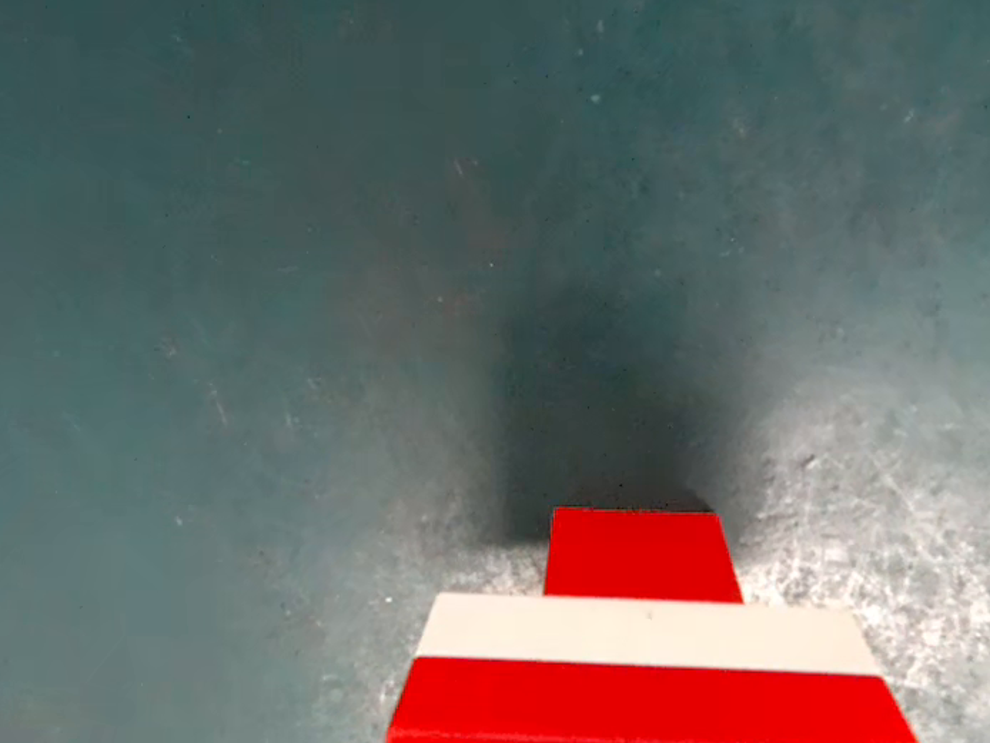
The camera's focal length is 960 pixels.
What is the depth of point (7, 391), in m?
0.17
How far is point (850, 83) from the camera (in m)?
0.16
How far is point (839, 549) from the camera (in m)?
0.18
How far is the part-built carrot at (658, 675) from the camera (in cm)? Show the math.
Actual size ≈ 5.4 cm
Edge pixels: (411, 667), (886, 683)
Size in the image = √((886 - 411)² + (683 - 667)²) = 475 px
Depth = focal length · actual size / size in the image = 960 · 5.4 / 475 = 10.9 cm
